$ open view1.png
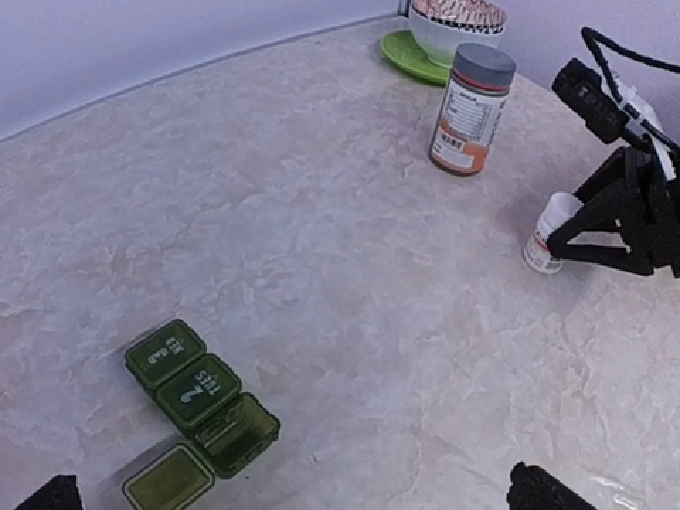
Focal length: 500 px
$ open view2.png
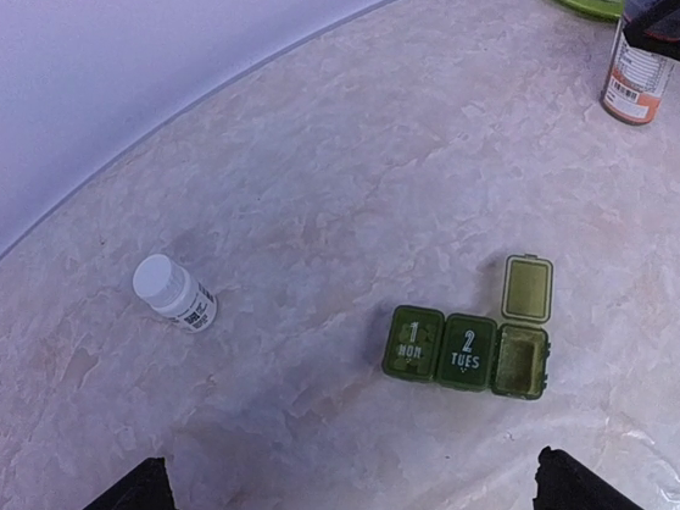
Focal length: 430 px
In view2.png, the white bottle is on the left.
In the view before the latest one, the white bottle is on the right.
